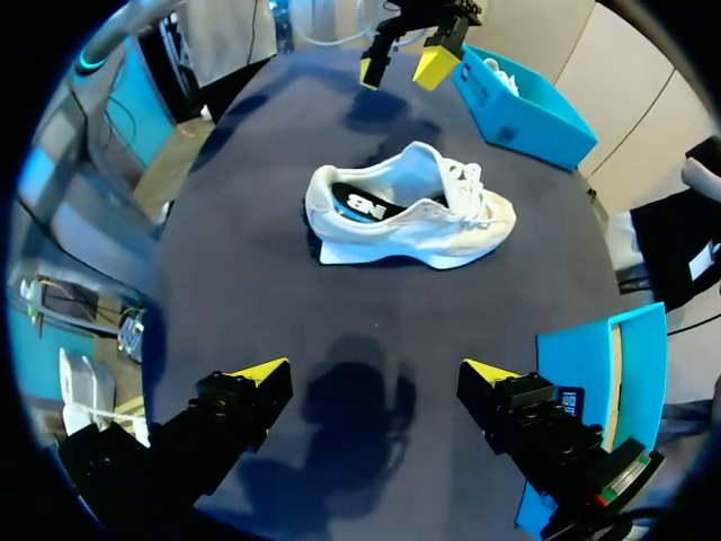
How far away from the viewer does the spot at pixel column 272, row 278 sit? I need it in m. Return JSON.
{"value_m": 0.296}
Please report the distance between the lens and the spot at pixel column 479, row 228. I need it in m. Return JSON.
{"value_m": 0.275}
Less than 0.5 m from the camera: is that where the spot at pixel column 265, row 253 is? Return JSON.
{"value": true}
